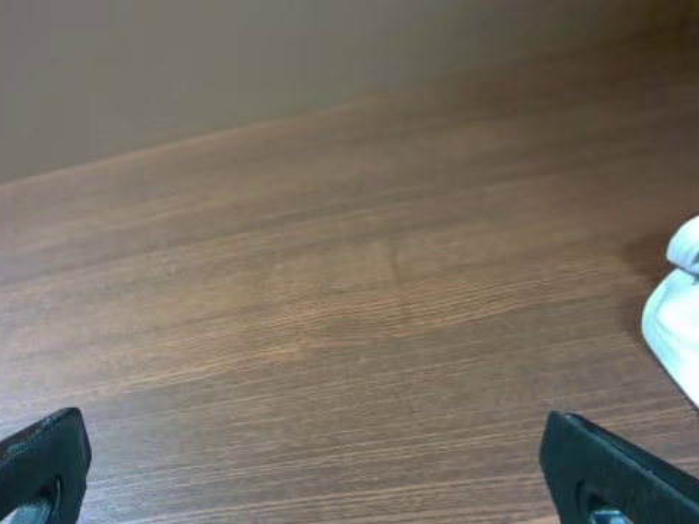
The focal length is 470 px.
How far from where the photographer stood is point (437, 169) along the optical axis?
44.4cm

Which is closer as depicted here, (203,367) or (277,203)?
(203,367)

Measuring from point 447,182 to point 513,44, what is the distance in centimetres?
28.1

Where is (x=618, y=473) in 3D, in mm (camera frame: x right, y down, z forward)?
(42, 33, 75)

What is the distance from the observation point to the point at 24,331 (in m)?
0.362

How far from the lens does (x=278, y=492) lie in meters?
0.239

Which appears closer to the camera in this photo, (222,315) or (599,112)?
(222,315)

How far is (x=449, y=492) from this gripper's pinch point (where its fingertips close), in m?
0.163

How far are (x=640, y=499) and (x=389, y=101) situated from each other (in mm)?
556

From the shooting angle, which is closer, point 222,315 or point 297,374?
point 297,374

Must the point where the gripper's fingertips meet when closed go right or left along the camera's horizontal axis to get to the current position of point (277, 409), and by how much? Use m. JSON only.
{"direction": "left", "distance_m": 0.038}

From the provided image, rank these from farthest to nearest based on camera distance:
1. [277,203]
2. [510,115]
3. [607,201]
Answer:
[510,115], [277,203], [607,201]

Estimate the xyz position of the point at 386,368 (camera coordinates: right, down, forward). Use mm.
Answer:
(22, 65, 286)

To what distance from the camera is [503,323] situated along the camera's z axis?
0.983ft

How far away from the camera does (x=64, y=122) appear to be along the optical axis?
0.550 m

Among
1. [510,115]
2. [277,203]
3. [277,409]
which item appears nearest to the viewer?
[277,409]

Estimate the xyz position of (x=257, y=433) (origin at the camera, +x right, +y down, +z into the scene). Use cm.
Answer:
(-5.3, 9.7, 26.6)

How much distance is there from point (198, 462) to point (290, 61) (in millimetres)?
458

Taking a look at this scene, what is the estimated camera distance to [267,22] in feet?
1.714

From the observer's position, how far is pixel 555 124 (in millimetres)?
475

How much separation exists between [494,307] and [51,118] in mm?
547

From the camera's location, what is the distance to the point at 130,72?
0.528 m

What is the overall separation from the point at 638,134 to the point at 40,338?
0.538 meters

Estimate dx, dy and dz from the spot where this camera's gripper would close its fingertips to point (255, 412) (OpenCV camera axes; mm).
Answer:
(-51, 54, 181)

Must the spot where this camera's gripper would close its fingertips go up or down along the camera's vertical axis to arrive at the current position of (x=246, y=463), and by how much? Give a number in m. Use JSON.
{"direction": "down", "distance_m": 0.075}

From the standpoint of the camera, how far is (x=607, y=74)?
21.24 inches

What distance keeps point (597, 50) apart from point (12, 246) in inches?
27.85
